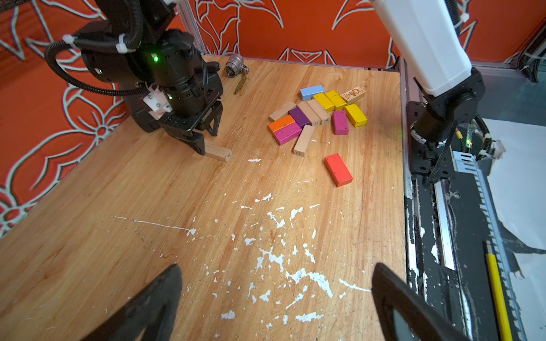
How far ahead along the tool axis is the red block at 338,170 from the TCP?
26.3 centimetres.
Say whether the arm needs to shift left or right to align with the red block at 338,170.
Right.
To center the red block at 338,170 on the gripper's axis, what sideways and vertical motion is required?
Right: 12.0 centimetres, down: 8.8 centimetres.
